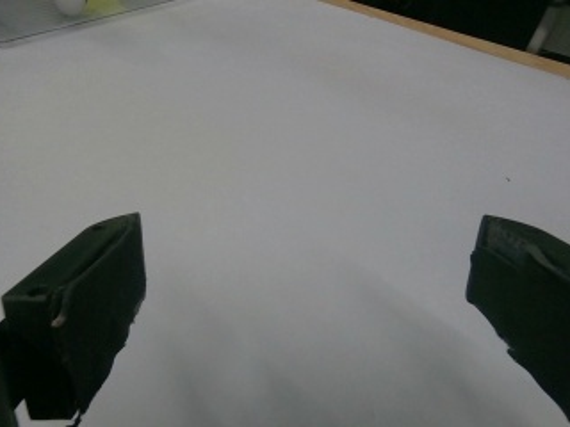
1. I'm trying to figure out if the point at (408, 29) or the point at (389, 68) is closer to the camera. Which?
the point at (389, 68)
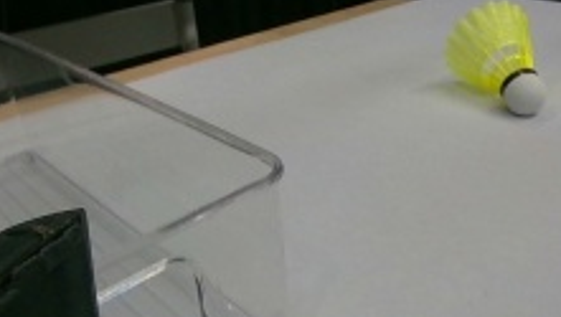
2. I'm trying to figure out if the point at (361, 280) or the point at (57, 148) is closer to the camera. Which?
the point at (361, 280)
